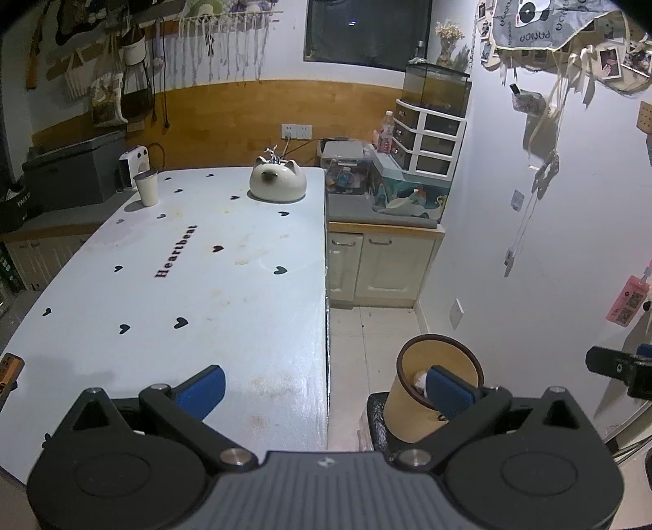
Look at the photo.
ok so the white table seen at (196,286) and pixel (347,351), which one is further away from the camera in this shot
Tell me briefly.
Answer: Pixel (347,351) is further away.
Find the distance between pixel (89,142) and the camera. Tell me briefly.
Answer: It's roughly 1.11 m from the lens.
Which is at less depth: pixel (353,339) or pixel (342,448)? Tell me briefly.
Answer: That's pixel (342,448).
